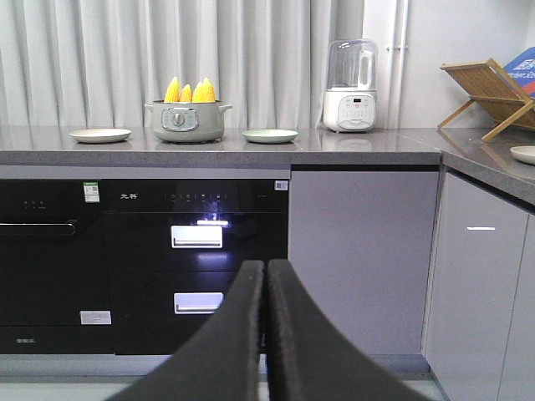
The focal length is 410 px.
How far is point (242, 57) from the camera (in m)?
1.75
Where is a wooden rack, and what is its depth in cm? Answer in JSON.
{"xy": [489, 85], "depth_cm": 149.2}
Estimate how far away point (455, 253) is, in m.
1.18
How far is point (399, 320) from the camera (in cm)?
140.9
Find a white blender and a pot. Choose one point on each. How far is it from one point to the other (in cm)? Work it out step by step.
White blender: pixel (349, 98), depth ≈ 161.9 cm
Pot: pixel (179, 121), depth ≈ 131.5 cm
Gap in the image plane ≈ 61.6 cm
Depth gap = 161.9 - 131.5 = 30.4 cm
Distance = sqrt(gap in the image plane^2 + depth gap^2) = sqrt(61.6^2 + 30.4^2) = 68.7 cm
